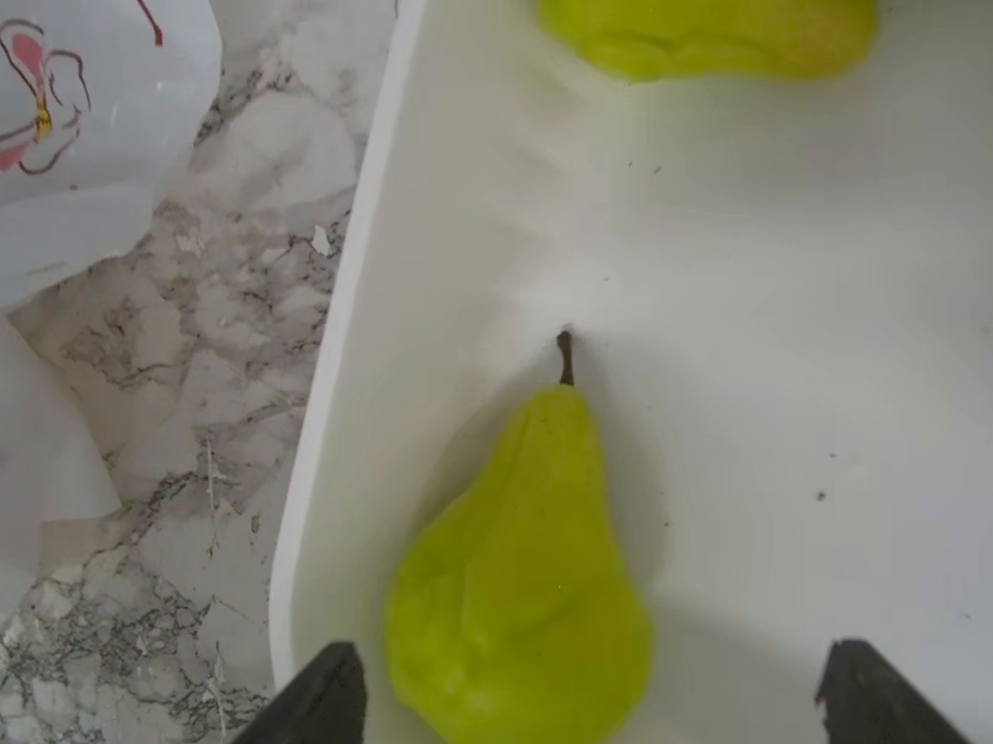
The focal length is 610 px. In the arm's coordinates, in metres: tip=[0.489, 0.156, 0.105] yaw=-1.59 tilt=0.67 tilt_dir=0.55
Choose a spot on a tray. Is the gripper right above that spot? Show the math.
Tray: at (928, 359)
Where the gripper would land: (706, 546)
Error right in the image ≈ 0.059 m
Error up in the image ≈ 0.050 m
Image right, in the arm's axes = (cos(yaw), sin(yaw)) = (cos(-1.59), sin(-1.59)) = (-0.019, -1.000)
Image up, in the arm's axes = (-sin(yaw), cos(yaw)) = (1.000, -0.019)
Move = error right * image right + error up * image up = 0.059 * (-0.019, -1.000) + 0.050 * (1.000, -0.019) = (0.049, -0.060) m
Target = tip + move = (0.489, 0.156) + (0.049, -0.060) = (0.538, 0.096) m
Distance to move = sqrt(0.049^2 + (-0.060)^2) = 0.077 m
Lined up (within 0.02 m)? 0.077 >= 0.02, so no
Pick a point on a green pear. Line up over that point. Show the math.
Green pear: at (524, 606)
Where the gripper would land: (706, 546)
Error right in the image ≈ -0.034 m
Error up in the image ≈ -0.007 m
Image right, in the arm's axes = (cos(yaw), sin(yaw)) = (cos(-1.59), sin(-1.59)) = (-0.019, -1.000)
Image up, in the arm's axes = (-sin(yaw), cos(yaw)) = (1.000, -0.019)
Move = error right * image right + error up * image up = -0.034 * (-0.019, -1.000) + (-0.007) * (1.000, -0.019) = (-0.006, 0.034) m
Target = tip + move = (0.489, 0.156) + (-0.006, 0.034) = (0.483, 0.190) m
Distance to move = sqrt((-0.006)^2 + 0.034^2) = 0.035 m
Lined up before moving (within 0.02 m)? 0.035 >= 0.02, so no
